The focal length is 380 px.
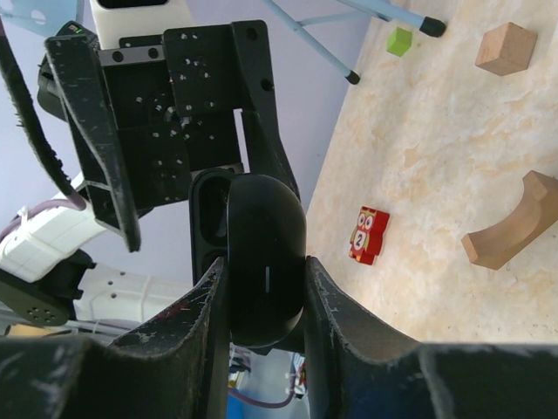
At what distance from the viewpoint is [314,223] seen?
73.7 cm

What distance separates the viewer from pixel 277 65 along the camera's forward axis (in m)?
0.757

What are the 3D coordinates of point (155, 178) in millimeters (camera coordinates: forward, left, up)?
(233, 76, 19)

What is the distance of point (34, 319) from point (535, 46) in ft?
2.005

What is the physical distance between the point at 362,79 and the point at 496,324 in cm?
52.3

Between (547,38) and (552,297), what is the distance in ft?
0.679

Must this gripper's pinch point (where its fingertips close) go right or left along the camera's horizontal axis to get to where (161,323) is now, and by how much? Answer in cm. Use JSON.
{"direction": "left", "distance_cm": 2.3}

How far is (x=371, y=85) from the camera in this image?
24.97 inches

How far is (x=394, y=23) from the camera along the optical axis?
61.1cm

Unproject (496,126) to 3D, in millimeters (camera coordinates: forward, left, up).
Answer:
(331, -193, 74)

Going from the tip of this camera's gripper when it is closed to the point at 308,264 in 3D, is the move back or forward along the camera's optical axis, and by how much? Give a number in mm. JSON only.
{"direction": "back", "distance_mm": 18}

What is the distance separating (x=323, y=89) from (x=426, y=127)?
0.384 metres

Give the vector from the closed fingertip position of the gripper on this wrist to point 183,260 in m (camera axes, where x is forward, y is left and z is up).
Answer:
(0.679, 0.206, -0.091)

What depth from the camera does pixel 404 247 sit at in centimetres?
41.9

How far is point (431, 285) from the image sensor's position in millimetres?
359

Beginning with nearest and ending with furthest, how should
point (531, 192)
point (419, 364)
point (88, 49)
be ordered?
point (419, 364) < point (88, 49) < point (531, 192)

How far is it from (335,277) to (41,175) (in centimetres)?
60.7

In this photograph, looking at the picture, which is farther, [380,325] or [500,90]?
[500,90]

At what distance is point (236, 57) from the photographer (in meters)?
0.225

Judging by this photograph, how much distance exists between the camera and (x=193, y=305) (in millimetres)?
94

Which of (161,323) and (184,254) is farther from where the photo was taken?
(184,254)

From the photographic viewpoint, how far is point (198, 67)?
22.6 centimetres

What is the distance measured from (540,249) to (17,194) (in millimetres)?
858

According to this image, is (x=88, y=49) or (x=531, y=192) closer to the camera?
(x=88, y=49)

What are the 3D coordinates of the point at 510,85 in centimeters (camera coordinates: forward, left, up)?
(32.7, -20.3, 10.9)

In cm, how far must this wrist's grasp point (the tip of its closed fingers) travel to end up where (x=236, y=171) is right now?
11.6

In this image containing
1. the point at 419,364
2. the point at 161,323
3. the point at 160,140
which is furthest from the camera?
the point at 160,140
